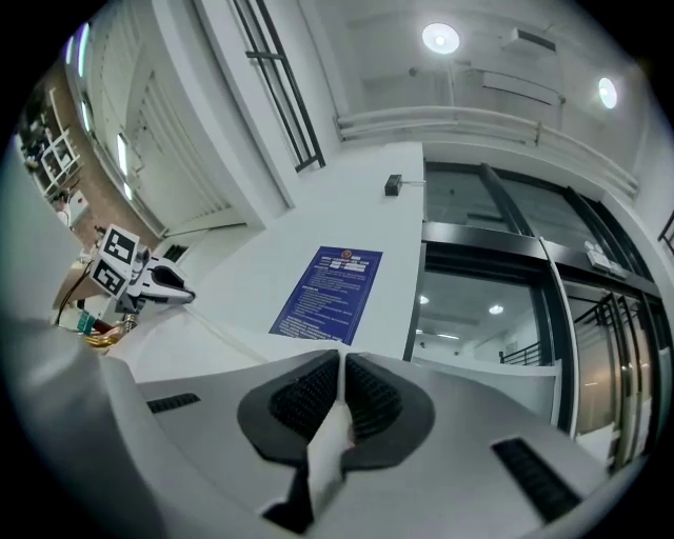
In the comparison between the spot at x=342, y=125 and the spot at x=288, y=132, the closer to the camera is the spot at x=288, y=132.
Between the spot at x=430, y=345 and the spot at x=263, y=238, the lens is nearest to the spot at x=430, y=345.
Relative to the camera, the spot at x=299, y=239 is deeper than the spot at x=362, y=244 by 17.5 cm.
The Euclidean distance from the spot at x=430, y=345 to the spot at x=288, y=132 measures 217.8 cm.
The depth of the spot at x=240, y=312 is 64.3 cm.
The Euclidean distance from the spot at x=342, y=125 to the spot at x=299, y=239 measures 282.8 cm.
